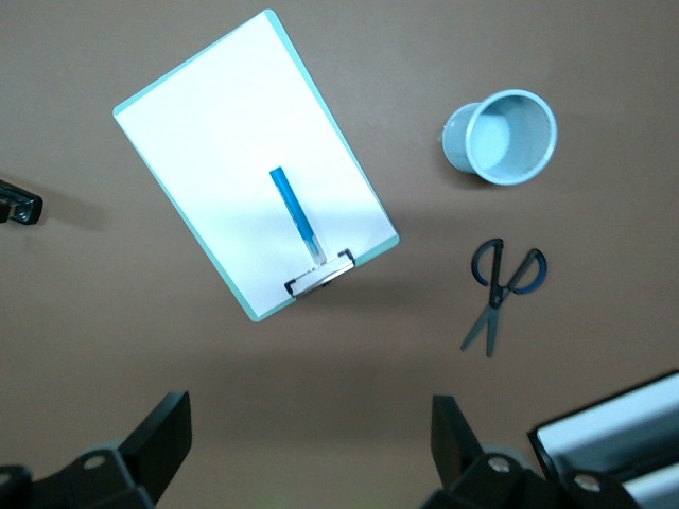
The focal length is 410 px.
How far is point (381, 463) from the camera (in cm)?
60.3
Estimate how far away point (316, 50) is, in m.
0.47
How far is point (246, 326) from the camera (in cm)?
54.7
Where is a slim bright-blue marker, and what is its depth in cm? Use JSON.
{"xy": [277, 174], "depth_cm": 48.5}
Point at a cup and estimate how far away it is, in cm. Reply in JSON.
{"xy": [499, 138], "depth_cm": 48.5}
